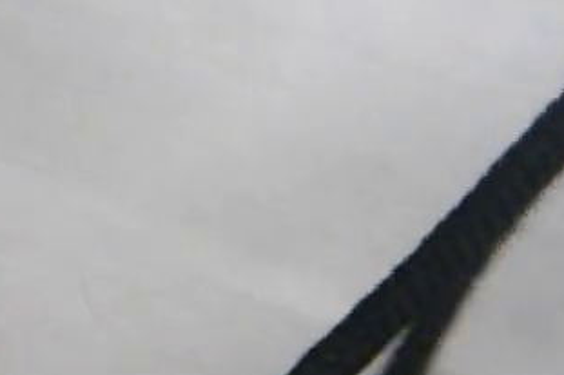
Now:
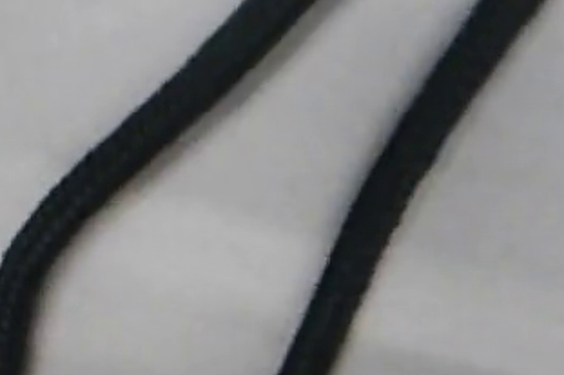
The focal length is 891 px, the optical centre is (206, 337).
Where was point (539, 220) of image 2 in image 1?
out of view
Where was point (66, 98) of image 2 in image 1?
[248, 140]
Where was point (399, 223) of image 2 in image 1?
[491, 258]
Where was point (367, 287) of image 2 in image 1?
[460, 303]
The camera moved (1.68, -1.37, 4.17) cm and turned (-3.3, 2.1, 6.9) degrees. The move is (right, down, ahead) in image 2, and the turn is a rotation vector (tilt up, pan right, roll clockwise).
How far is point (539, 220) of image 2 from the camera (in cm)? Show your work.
Same point in image 1: out of view, so can't triangulate
Estimated depth ~ 11.5 cm
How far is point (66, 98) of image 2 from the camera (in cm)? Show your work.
Same point in image 1: (248, 140)
Lens distortion: small
Without the rotation = (248, 140) rotated by (3.3, -2.1, -6.9) degrees = (188, 84)
Shift in x = 188 - 66 = 122 px
Pixels from centre = 188 - 206 = -18 px
Depth = (focal length * move right - pixels from centre * move ahead) / shift = (891 * 1.68 - (-18) * 4.17) / 122 = (1496.88 - (-75.06)) / 122 = 1571.94 / 122 = 12.9 cm
